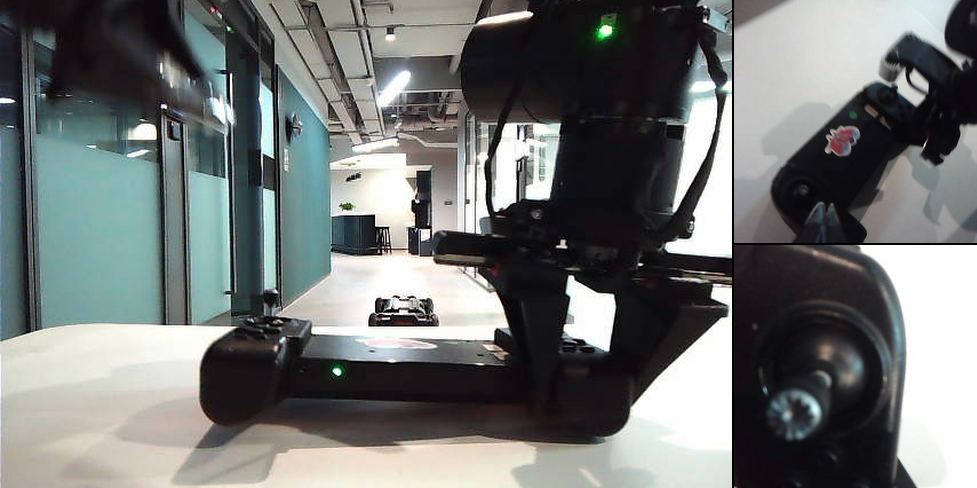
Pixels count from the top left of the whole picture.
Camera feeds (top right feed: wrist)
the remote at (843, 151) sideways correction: 0.3 centimetres right
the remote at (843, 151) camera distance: 27.1 centimetres
